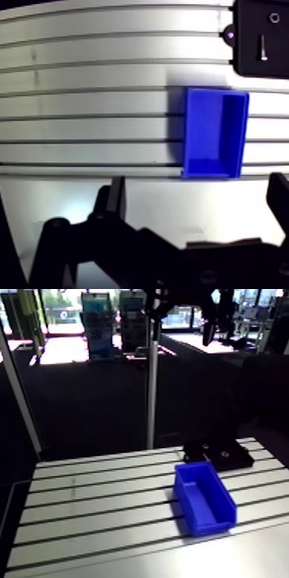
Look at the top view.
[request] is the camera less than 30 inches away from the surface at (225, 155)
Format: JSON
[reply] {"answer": true}
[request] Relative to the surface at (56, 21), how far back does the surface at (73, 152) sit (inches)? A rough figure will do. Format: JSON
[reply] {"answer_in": 3}
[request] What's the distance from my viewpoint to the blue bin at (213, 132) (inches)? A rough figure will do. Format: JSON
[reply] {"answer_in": 22}
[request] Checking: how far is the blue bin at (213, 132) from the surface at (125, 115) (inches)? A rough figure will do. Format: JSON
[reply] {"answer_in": 7}
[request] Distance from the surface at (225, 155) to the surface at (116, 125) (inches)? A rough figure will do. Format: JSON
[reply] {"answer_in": 8}
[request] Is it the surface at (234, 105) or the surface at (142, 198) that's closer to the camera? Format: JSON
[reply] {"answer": "surface at (234, 105)"}
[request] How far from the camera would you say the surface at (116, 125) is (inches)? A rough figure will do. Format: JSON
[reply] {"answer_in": 22}
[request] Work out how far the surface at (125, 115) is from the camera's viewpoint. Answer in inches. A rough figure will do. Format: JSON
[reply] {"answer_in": 22}
